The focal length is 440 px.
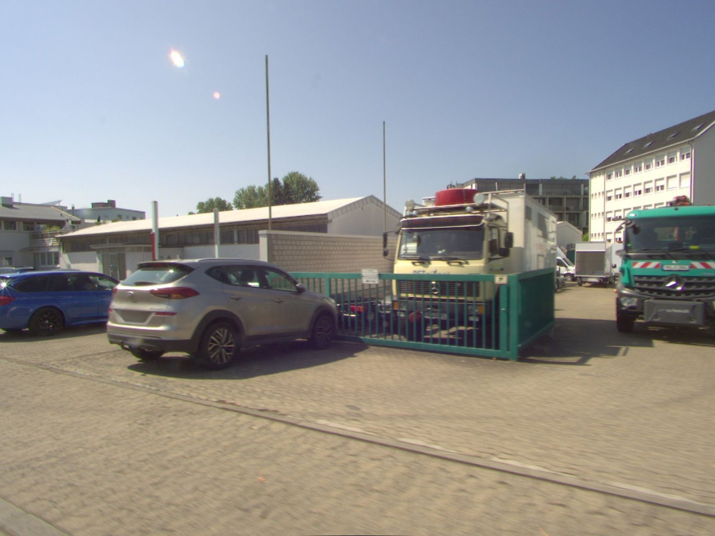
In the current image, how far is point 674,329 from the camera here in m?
12.7

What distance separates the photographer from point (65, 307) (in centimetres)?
1011

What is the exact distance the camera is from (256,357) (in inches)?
309

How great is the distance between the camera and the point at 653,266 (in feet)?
34.8

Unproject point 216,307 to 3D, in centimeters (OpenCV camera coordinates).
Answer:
(-204, 55, 636)

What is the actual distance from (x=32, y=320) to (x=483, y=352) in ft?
31.5

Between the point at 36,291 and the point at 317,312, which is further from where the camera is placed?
the point at 36,291

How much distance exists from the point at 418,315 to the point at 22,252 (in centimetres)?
4110

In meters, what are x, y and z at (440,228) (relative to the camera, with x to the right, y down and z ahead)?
(1.78, -0.82, 9.38)

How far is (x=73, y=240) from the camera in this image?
34.5 m

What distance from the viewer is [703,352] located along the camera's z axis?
9.40 m

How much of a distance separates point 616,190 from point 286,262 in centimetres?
7022

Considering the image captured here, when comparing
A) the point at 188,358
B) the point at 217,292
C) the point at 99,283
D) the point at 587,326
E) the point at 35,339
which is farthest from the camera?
the point at 587,326

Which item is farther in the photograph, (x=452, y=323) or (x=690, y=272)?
(x=690, y=272)

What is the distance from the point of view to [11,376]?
6193 millimetres

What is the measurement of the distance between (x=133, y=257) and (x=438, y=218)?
20524mm

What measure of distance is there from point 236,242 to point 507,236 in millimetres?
19223

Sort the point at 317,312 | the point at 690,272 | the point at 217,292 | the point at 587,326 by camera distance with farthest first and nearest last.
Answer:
the point at 587,326
the point at 690,272
the point at 317,312
the point at 217,292

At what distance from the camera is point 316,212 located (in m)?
22.3

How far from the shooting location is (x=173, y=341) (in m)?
5.91

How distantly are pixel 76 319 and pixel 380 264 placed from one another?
9.39 metres

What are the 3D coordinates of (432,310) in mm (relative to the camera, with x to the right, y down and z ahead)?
(1468, 806, 8614)

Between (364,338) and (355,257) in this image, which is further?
(355,257)
